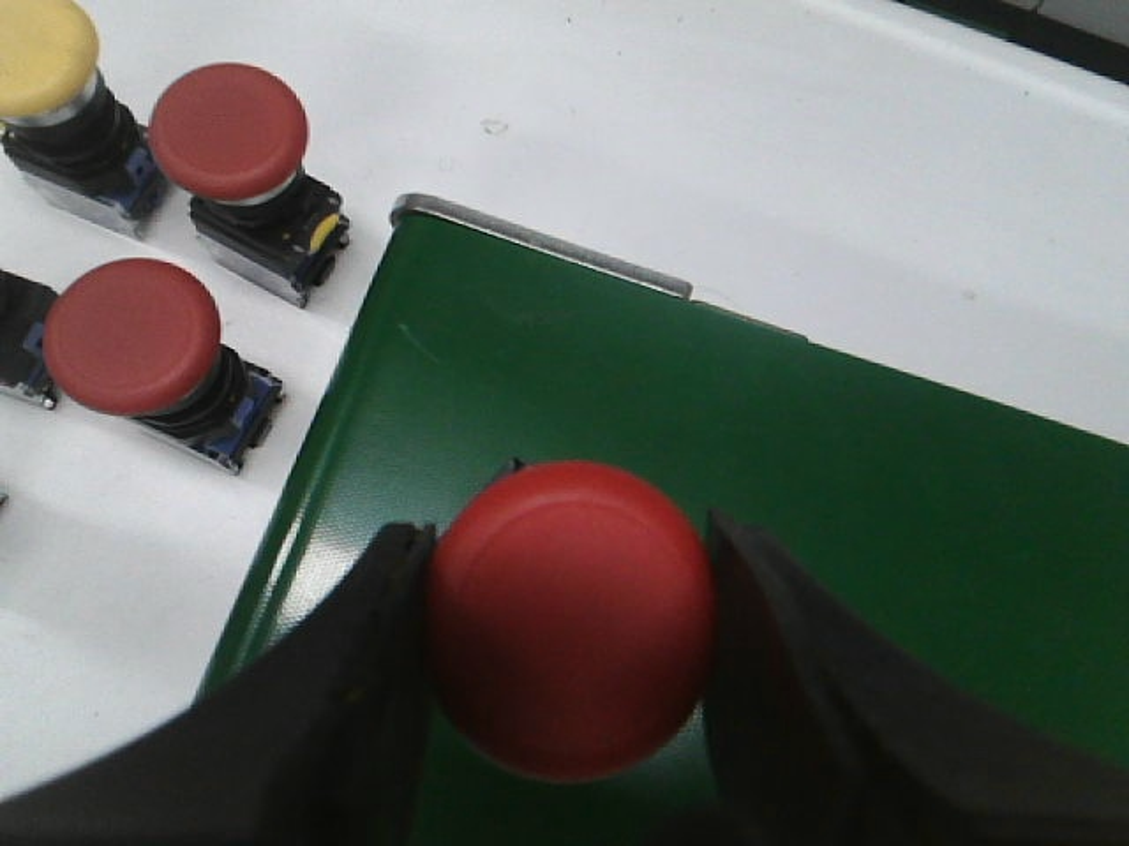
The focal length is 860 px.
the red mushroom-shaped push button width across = 3.7 cm
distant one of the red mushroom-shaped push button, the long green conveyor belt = the long green conveyor belt
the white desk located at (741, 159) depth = 32.2 cm
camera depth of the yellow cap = 21.8 cm
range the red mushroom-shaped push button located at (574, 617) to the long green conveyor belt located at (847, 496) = 12.5 cm
